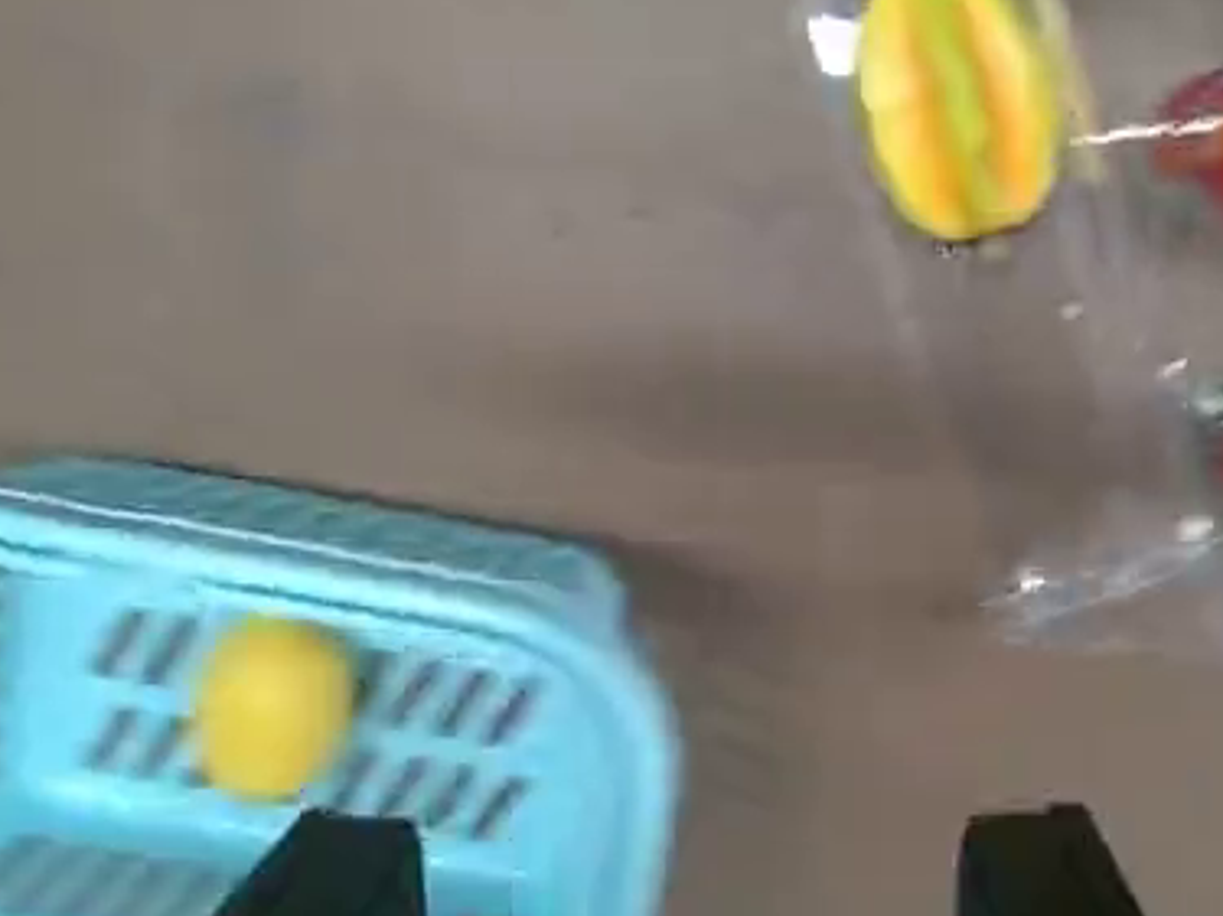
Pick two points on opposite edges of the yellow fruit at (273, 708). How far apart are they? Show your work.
Actual span ≈ 6.0 cm
Edges: (197, 696), (348, 721)
Span in pixels = √((348 - 197)² + (721 - 696)²) = 153 px
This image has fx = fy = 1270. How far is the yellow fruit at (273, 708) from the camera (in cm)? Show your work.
Distance = focal length · actual span / span in pixels = 1270 · 6.0 / 153 = 49.8 cm
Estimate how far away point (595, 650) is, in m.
0.372
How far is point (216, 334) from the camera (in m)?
0.532
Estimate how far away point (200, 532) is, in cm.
37.7
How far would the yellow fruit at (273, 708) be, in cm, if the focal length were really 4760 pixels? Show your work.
Distance = focal length · actual span / span in pixels = 4760 · 6.0 / 153 = 186.7 cm
